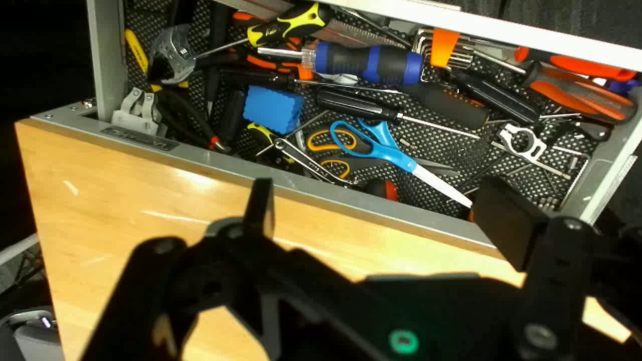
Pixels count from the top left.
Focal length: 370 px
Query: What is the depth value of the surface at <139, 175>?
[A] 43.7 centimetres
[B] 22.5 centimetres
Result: A
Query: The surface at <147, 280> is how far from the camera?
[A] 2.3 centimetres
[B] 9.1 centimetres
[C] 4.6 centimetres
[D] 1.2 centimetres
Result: B
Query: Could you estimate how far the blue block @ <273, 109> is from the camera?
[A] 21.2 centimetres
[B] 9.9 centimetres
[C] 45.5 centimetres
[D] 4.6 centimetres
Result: C
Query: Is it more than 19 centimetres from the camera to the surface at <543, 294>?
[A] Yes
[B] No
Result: B
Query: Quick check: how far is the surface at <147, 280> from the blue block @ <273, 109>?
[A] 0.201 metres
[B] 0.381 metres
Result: B
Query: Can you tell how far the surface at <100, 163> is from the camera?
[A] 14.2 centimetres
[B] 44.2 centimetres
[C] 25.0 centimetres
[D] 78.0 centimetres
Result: B
